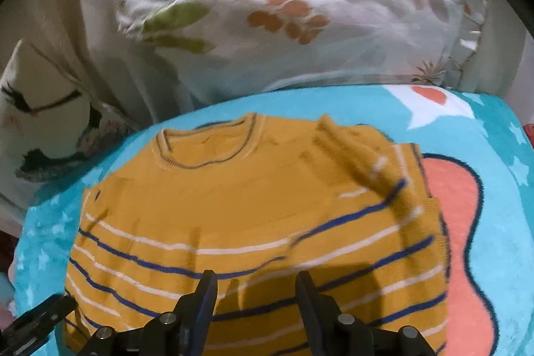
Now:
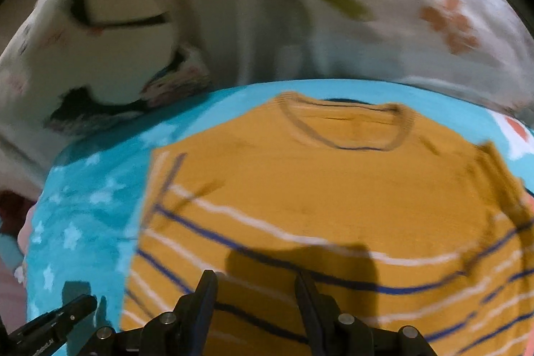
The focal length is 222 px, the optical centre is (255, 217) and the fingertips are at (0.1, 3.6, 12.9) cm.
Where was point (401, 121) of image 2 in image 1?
[245, 129]
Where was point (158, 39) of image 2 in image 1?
[79, 108]
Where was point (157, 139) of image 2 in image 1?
[92, 180]
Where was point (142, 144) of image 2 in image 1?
[83, 185]
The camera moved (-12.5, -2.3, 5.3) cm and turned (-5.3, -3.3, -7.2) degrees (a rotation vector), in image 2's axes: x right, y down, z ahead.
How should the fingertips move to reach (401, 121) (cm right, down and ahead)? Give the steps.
In image 1: (245, 129)
Lens distortion: too large to triangulate
Depth ≈ 17.3 cm
Right of the camera ≈ 14.7 cm
Down from the camera ≈ -9.8 cm
Offset = (right, down, depth) - fingertips = (14.7, -9.8, 17.3) - (0.1, 3.6, 12.9) = (14.6, -13.4, 4.4) cm
Between the fingers? no
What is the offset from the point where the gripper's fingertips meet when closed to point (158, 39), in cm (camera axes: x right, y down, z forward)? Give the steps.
In image 1: (79, 108)
Lens distortion: too large to triangulate
Depth ≈ 15.7 cm
Right of the camera ≈ -10.1 cm
Down from the camera ≈ -18.4 cm
Offset = (right, down, depth) - fingertips = (-10.1, -18.4, 15.7) - (0.1, 3.6, 12.9) = (-10.2, -22.0, 2.8) cm
Between the fingers? no
